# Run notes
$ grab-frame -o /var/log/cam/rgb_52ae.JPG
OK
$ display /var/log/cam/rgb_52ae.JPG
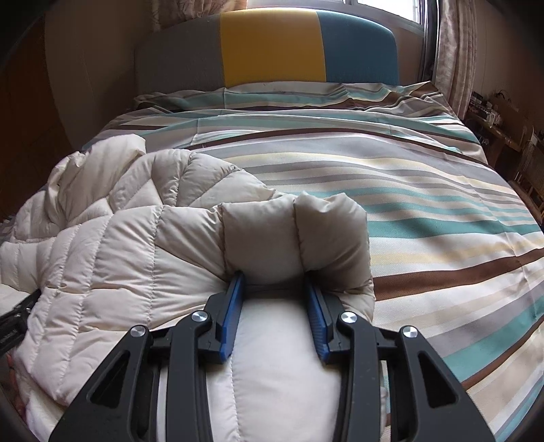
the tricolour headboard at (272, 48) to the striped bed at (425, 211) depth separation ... 398 millimetres
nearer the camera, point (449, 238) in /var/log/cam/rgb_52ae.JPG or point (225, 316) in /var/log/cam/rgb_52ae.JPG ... Point (225, 316) in /var/log/cam/rgb_52ae.JPG
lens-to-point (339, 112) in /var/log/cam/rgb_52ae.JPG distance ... 454 millimetres
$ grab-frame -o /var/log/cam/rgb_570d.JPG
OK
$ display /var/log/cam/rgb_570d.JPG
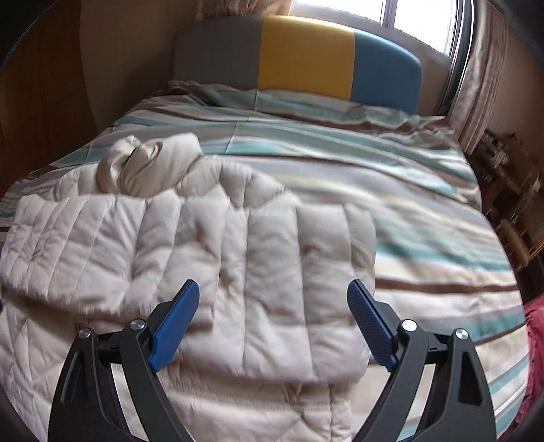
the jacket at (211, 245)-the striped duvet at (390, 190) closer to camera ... The jacket
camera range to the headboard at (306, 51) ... 596 millimetres
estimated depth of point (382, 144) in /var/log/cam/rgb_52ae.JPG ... 228 millimetres
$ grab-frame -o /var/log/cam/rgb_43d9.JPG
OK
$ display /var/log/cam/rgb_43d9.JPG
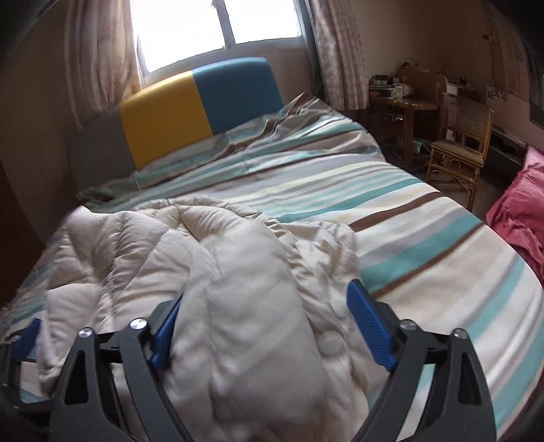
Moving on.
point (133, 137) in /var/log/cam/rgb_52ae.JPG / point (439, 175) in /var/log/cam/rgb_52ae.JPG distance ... 387 millimetres
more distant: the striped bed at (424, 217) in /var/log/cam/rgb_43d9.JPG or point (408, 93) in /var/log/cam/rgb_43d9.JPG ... Point (408, 93) in /var/log/cam/rgb_43d9.JPG
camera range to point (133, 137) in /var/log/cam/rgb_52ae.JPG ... 203 millimetres
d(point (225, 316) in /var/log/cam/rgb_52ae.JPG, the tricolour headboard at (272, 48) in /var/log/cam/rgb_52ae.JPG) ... 837 millimetres
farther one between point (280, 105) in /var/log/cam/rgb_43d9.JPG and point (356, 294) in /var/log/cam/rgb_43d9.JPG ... Point (280, 105) in /var/log/cam/rgb_43d9.JPG
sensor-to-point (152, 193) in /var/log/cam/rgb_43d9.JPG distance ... 554 millimetres
